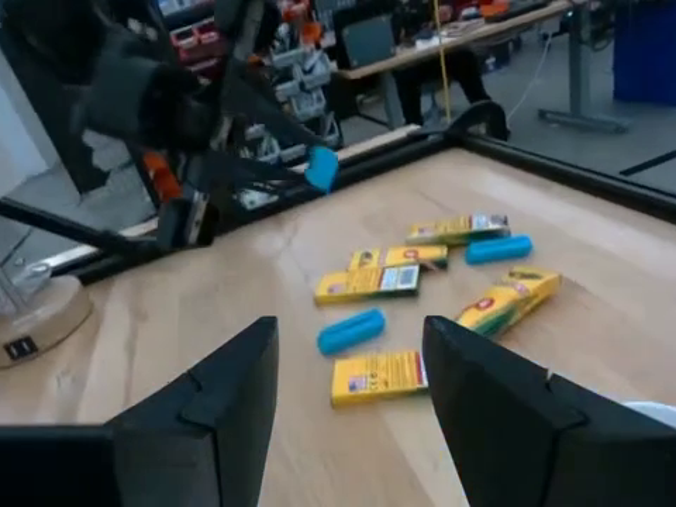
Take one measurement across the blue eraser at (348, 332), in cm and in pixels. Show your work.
True span ≈ 5.7 cm
Endpoints: (319, 345), (384, 318)
Span in the image = sqrt((384 - 319)^2 + (345 - 318)^2) = 70 px
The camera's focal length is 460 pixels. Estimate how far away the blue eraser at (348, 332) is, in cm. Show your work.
Depth = focal length * true span / span in the image = 460 * 5.7 / 70 = 37.5 cm
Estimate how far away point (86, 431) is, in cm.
3.5
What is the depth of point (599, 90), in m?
3.177
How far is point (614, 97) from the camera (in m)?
2.994
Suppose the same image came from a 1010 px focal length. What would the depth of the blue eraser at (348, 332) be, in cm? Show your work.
Depth = focal length * true span / span in the image = 1010 * 5.7 / 70 = 82.2 cm
